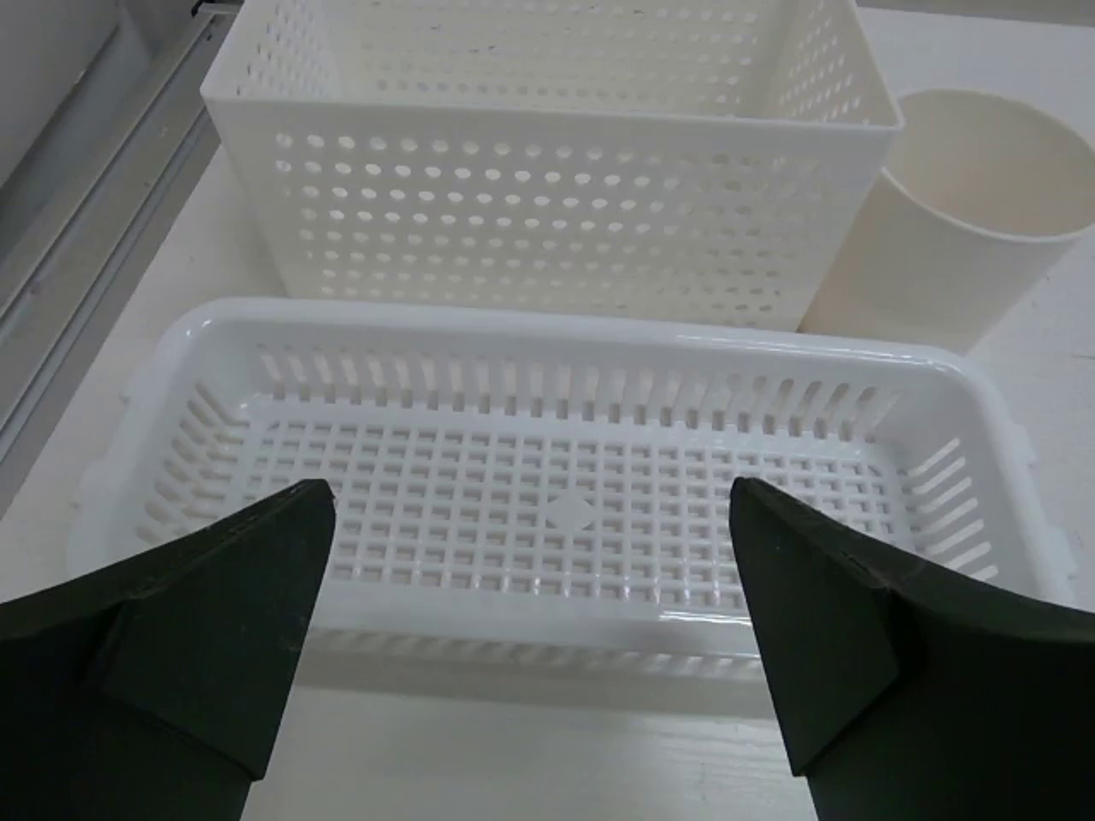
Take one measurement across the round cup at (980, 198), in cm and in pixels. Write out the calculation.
Physical size ≈ 8.7 cm
Edges: (918, 341), (1022, 103)
Apparent size = √((1022 − 918)² + (341 − 103)²) = 260 px
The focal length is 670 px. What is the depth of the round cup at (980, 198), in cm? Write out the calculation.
Distance = focal length × physical size / apparent size = 670 × 8.7 / 260 = 22.4 cm
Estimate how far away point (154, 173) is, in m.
0.329
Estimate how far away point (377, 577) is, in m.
0.207
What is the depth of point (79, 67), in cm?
43.1
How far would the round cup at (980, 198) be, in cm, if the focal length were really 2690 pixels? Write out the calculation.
Distance = focal length × physical size / apparent size = 2690 × 8.7 / 260 = 90.0 cm
